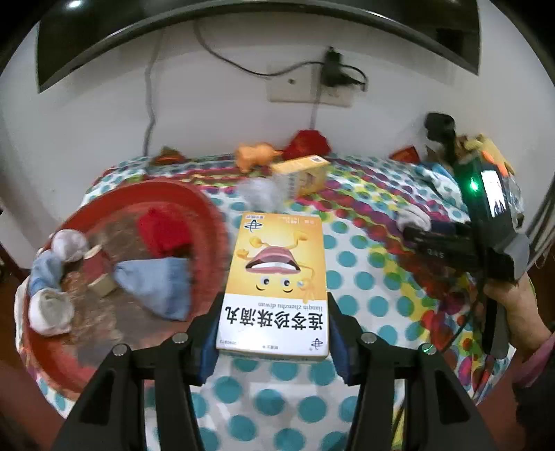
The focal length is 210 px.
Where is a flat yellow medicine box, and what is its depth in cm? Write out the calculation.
Location: (278, 264)
Edges: (227, 282), (325, 288)
Apparent span = sqrt((325 - 227)^2 + (288 - 282)^2) = 98 px
True span ≈ 4.8 cm
Depth = focal length * true span / apparent span = 210 * 4.8 / 98 = 10.3 cm
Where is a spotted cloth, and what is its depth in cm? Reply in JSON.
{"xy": [364, 278], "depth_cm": 21.6}
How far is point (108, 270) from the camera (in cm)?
18.8
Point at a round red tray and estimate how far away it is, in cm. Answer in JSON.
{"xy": [205, 212], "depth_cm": 25.2}
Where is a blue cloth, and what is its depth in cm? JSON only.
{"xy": [156, 281], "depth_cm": 16.3}
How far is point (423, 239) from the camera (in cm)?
19.5
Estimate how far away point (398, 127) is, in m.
0.382
